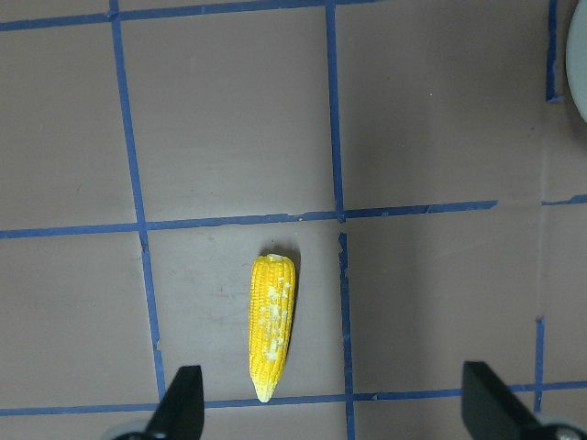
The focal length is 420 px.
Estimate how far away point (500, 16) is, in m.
0.46
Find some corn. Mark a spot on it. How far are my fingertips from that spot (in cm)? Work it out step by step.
Where the fingertips would meet: pixel (328, 373), depth ≈ 16.0 cm
Corn: pixel (273, 270), depth ≈ 47.6 cm
Forward = object depth − fingertip depth = 47.6 − 16.0 = 31.6 cm
Right of the fingertips ≈ -3.9 cm
Down from the fingertips ≈ 0.0 cm
Total distance = √(forward² + right² + down²) = √(31.6² + (-3.9)² + 0.0²) = 31.8 cm
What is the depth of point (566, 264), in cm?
50.5
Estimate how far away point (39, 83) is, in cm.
47.6
